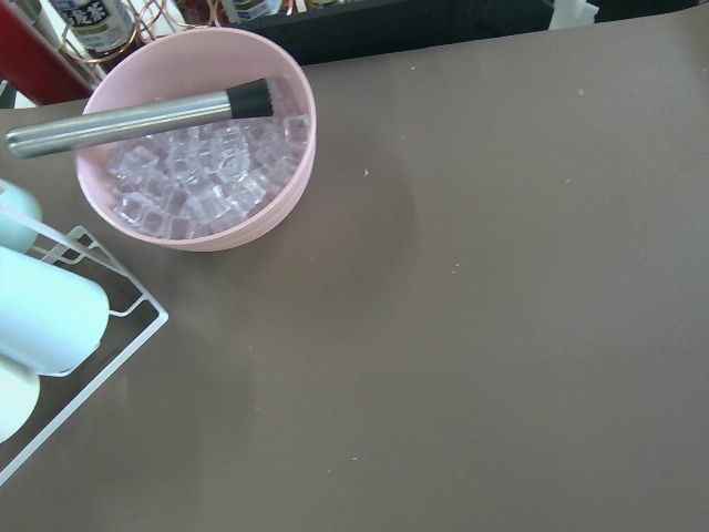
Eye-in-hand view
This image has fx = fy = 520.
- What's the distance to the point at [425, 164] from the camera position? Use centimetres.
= 46.8
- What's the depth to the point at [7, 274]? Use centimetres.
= 29.0
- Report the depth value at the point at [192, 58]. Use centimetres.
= 43.2
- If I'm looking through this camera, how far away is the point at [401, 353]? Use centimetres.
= 42.0
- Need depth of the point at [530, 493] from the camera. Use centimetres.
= 37.9
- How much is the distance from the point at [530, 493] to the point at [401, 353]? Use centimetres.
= 13.9
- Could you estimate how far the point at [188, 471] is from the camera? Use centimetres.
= 41.1
